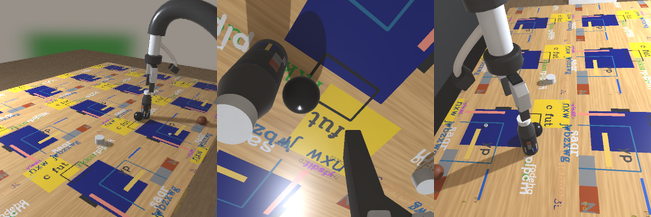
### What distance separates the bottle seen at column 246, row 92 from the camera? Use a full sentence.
From the viewpoint of this photo, the bottle seen at column 246, row 92 is 5.3 inches away.

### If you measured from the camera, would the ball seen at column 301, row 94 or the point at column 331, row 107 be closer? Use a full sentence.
Of the ball seen at column 301, row 94 and the point at column 331, row 107, the one in front from the camera's view is the ball seen at column 301, row 94.

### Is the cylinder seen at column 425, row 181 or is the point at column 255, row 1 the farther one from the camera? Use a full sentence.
Checking the cylinder seen at column 425, row 181 against the point at column 255, row 1, the farther from the camera turns out to be the cylinder seen at column 425, row 181.

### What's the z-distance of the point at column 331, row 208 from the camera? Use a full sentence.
Looking through the camera, the point at column 331, row 208 is about 15.1 inches away.

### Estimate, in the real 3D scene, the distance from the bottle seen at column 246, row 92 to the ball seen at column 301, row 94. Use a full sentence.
Measured point to point, the bottle seen at column 246, row 92 and the ball seen at column 301, row 94 are 3.3 inches apart.

